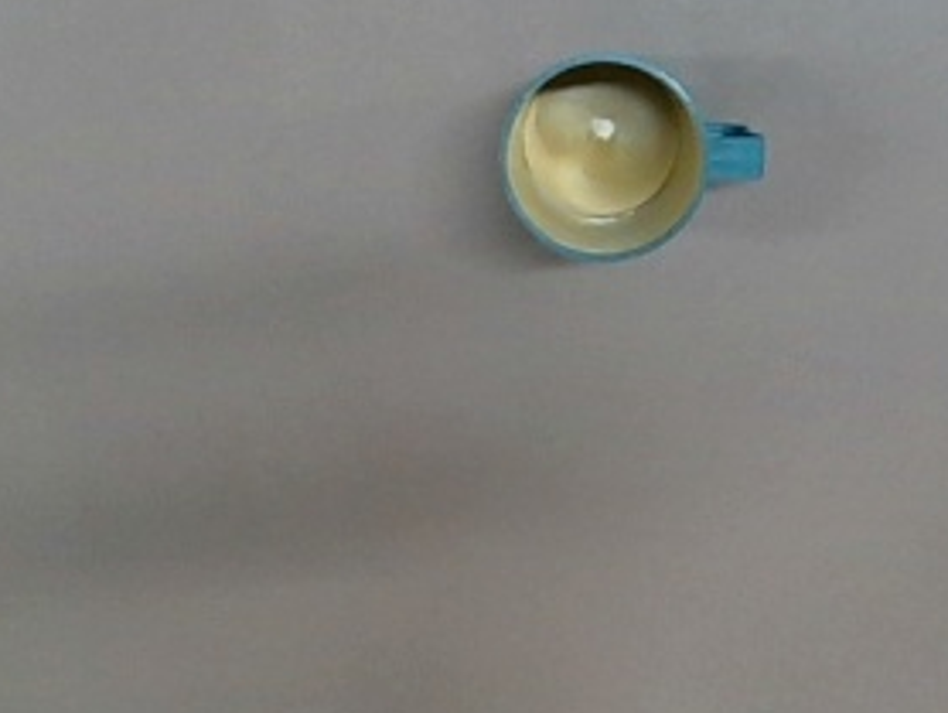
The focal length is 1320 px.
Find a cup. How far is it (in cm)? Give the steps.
Position in the image: (612, 162)
Opposite edges: (519, 217), (690, 99)
Apparent size = sqrt((690 - 519)^2 + (217 - 99)^2) = 208 px
Actual size: about 9.2 cm
Depth = focal length * actual size / apparent size = 1320 * 9.2 / 208 = 58.4 cm
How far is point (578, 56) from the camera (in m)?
0.599
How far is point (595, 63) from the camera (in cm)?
57.8
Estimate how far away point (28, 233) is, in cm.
62.8
